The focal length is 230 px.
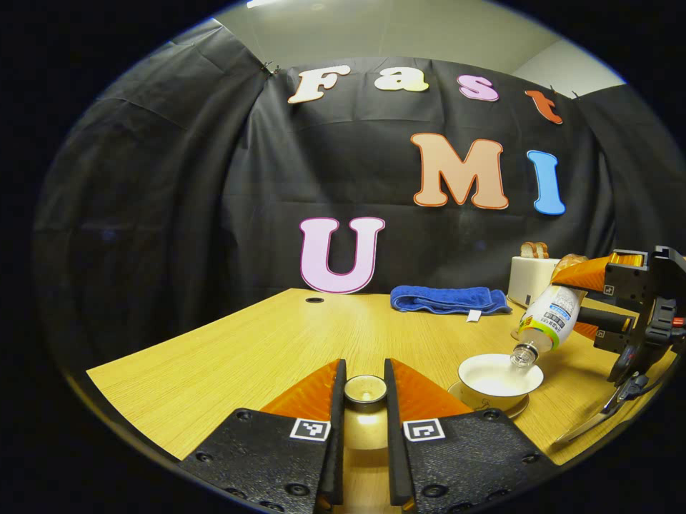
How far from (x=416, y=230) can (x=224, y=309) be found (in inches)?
31.34

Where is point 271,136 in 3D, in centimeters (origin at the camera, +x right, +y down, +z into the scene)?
(-32.4, -58.5, 82.9)

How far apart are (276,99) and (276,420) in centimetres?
124.6

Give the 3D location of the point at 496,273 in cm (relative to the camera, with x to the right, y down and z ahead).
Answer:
(53.1, 6.5, 66.7)

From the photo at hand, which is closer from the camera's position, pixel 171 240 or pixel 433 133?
pixel 171 240

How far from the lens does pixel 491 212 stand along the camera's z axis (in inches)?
26.60

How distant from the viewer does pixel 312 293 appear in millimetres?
783

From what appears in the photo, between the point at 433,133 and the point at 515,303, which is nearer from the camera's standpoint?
the point at 515,303

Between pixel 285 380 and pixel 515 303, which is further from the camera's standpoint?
pixel 515 303

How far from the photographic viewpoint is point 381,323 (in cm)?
45.8

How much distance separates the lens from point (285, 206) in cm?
83.9

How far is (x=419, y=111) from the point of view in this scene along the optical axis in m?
0.707

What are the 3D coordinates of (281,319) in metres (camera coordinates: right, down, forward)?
(-0.135, 0.150, 0.462)

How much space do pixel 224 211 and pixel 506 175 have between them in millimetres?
1078

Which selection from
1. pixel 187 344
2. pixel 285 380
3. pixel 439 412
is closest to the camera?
pixel 439 412

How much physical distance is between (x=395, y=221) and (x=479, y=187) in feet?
1.150

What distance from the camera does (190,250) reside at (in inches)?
25.83

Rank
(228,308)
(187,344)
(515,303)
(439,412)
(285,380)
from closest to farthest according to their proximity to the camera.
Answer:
(439,412) < (285,380) < (187,344) < (515,303) < (228,308)

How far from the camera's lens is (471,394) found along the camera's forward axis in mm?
138

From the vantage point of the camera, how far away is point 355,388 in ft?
0.358

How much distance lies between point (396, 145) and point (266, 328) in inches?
30.83

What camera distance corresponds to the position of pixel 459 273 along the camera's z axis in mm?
721

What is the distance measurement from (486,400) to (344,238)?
0.723 metres
